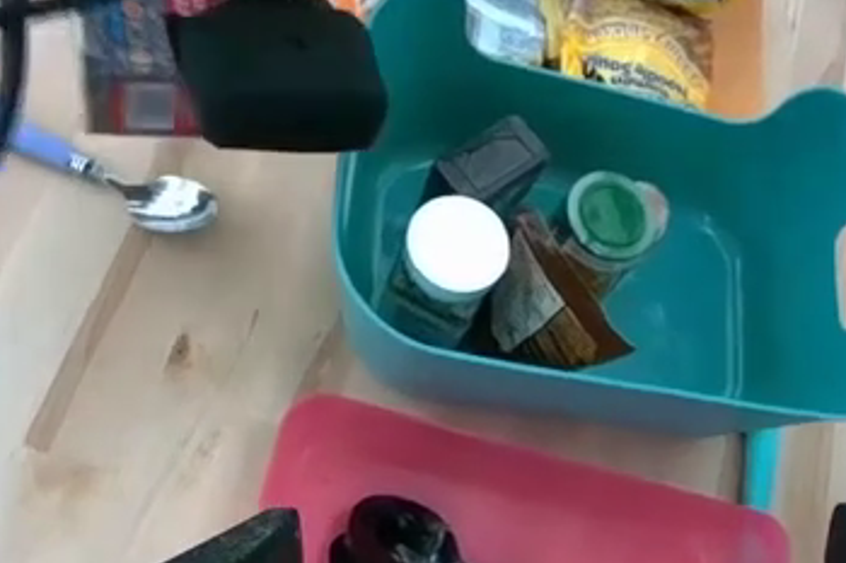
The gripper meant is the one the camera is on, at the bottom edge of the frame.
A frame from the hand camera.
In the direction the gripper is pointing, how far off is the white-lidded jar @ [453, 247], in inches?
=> 9 in.
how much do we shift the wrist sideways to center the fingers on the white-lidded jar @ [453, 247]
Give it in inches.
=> Left 1 in.
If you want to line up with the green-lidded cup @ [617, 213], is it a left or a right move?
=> Right.
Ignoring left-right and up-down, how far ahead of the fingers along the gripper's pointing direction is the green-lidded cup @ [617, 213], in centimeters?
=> 27 cm.
